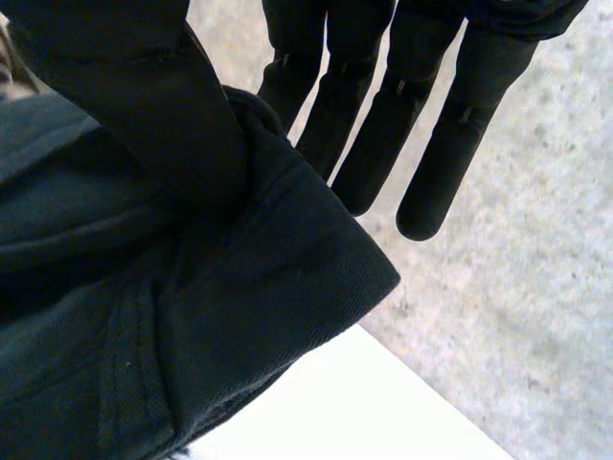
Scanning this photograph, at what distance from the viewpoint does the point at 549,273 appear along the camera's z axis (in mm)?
526

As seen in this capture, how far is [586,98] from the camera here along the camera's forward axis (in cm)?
50.8

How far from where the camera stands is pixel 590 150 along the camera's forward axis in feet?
1.656

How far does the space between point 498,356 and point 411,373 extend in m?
0.132

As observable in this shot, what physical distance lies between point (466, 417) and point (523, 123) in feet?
1.469

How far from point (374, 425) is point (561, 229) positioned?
367mm

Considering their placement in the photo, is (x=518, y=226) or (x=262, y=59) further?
(x=262, y=59)

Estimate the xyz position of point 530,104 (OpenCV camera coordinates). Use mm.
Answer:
(325, -175, 536)

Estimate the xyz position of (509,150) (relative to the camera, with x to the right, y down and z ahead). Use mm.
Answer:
(301, -111, 547)

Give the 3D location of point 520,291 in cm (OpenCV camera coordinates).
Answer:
(31.4, 9.4, 54.1)

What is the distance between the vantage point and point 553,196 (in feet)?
1.717

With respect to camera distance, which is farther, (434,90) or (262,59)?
(262,59)

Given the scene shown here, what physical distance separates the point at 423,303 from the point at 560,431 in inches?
9.80

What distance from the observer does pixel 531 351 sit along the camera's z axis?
0.537 meters

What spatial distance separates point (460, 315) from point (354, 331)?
163 millimetres

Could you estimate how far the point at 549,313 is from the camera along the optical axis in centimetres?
52.7

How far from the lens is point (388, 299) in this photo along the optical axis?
0.619 metres

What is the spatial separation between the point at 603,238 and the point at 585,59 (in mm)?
244

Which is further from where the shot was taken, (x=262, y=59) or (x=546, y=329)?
(x=262, y=59)

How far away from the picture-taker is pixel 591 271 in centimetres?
50.5

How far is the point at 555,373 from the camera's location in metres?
0.525
